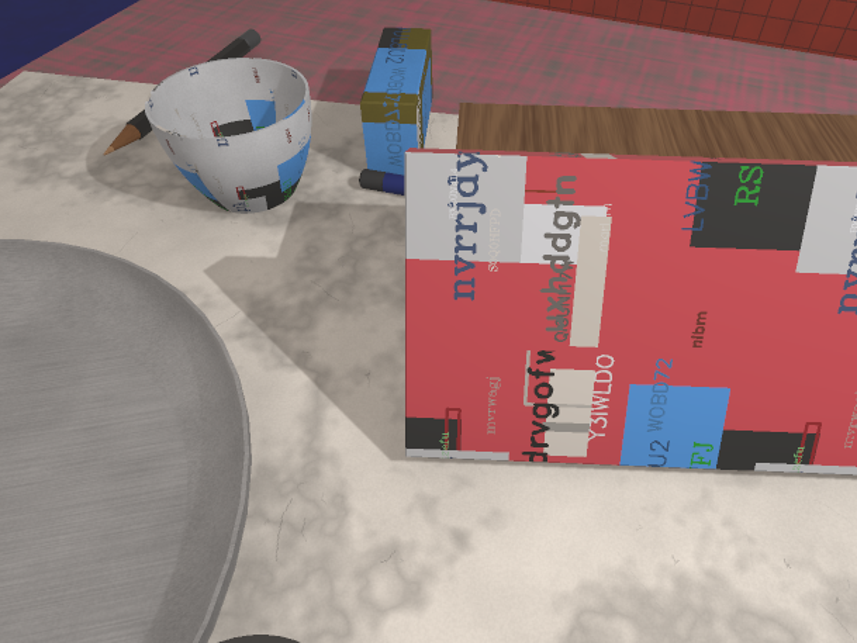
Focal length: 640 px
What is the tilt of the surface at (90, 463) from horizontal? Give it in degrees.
0
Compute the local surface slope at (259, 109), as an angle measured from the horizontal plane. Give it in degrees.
75
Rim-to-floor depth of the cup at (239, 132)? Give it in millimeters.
43
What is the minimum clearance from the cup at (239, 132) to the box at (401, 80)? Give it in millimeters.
21
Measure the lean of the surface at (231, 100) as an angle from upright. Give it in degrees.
12
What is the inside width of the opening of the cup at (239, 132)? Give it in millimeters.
64
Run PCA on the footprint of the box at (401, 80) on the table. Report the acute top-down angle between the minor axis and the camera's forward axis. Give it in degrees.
85
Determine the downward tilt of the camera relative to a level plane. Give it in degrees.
49
